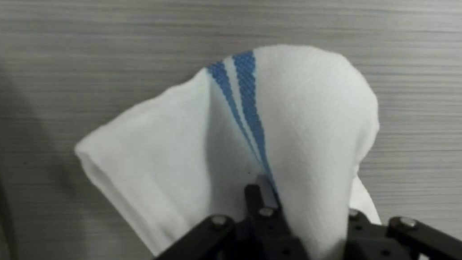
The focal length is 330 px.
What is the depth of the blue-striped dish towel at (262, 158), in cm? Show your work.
Actual size: about 12.4 cm
Edges: (79, 158), (362, 158)
Size in the image = 362 - 79 = 283 px
Distance from the camera = focal length * actual size / size in the image = 330 * 12.4 / 283 = 14.5 cm
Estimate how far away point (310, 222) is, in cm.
11.8
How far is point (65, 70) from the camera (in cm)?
14.9
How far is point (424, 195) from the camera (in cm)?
19.2
